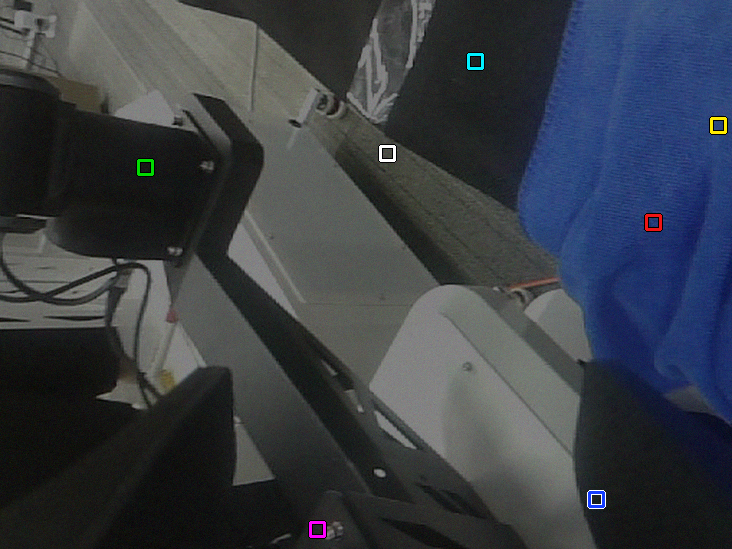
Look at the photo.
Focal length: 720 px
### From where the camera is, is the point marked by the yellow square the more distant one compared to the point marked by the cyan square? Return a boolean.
False

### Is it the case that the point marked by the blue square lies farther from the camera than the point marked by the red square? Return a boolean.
False

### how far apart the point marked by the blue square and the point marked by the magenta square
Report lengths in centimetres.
29.1 centimeters

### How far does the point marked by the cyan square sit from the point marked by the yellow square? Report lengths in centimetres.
12.1 centimeters

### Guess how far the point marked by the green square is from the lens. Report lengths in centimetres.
44.0 centimeters

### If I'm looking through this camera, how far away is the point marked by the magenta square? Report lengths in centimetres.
38.2 centimeters

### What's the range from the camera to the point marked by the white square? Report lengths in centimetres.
121.1 centimeters

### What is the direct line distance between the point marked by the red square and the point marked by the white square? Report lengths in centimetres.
96.9 centimeters

